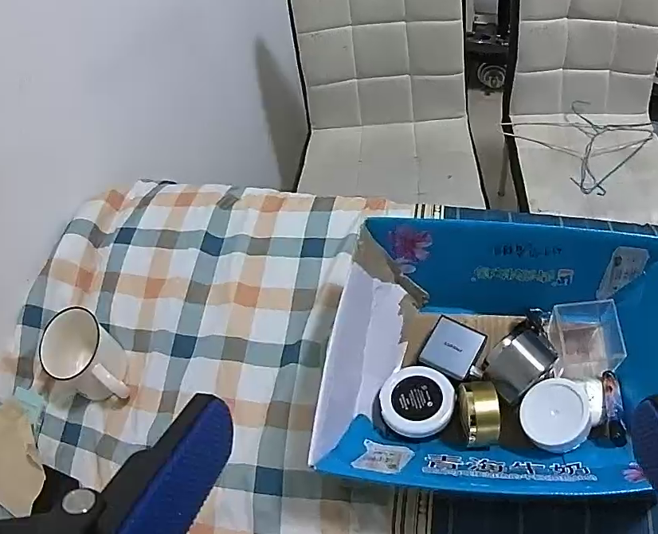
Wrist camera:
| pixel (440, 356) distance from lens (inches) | 19.0 |
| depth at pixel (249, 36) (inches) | 44.6 |
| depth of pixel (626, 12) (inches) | 34.5 |
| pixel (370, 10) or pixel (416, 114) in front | pixel (370, 10) |
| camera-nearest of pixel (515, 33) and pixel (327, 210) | pixel (327, 210) |
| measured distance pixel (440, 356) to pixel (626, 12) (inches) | 38.7 |
